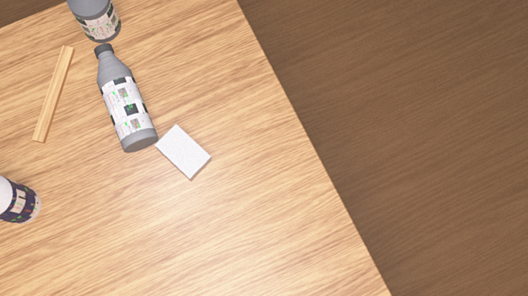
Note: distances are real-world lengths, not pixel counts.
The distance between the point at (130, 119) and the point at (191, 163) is 11.2 cm.
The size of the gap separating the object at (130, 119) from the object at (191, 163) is 0.5 cm.
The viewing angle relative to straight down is 13 deg.
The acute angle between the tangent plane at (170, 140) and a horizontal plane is 0 deg.
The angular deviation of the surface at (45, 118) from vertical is 89 deg.
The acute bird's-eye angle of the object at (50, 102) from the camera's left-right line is 78 deg.
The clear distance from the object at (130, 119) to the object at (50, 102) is 4.5 cm.
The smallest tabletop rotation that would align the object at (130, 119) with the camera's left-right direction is 66 deg.
